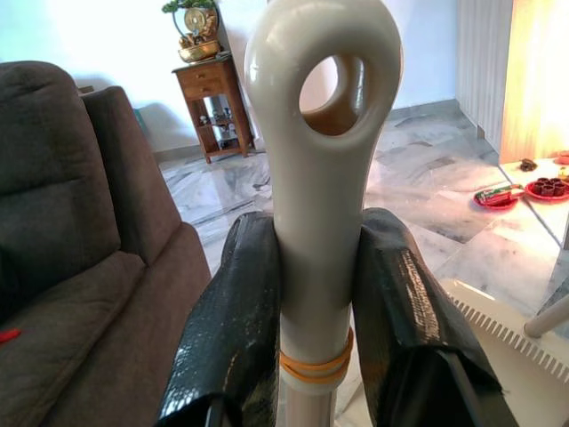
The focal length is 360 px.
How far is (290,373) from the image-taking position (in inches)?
3.99

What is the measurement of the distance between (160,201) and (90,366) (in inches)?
14.66

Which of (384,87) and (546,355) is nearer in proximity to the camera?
(384,87)

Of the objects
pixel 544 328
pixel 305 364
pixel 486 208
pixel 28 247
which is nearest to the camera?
pixel 305 364

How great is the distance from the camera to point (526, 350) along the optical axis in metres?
0.381

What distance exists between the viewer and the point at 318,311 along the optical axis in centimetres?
9.0

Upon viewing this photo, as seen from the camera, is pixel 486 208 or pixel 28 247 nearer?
pixel 28 247

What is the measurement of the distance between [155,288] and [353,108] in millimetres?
794

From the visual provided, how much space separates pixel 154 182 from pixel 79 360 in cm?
39.5

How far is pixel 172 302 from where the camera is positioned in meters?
0.819

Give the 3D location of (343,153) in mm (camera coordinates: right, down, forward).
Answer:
(11, -11, 67)

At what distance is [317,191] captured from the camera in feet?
0.234

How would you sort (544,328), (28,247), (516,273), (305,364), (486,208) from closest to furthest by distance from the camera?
(305,364)
(544,328)
(28,247)
(516,273)
(486,208)

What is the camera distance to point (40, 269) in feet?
2.506

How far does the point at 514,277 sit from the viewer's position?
3.498 feet

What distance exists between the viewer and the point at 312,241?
78 mm

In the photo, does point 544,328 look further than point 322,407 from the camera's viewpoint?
Yes

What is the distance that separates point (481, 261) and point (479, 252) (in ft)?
0.139

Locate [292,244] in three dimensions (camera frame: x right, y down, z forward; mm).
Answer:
(1, 7, 79)

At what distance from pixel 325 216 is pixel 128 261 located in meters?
0.777

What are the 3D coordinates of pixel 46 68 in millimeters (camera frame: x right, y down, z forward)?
(-468, -277, 706)

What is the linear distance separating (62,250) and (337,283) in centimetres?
83.6

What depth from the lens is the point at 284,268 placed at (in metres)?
0.083
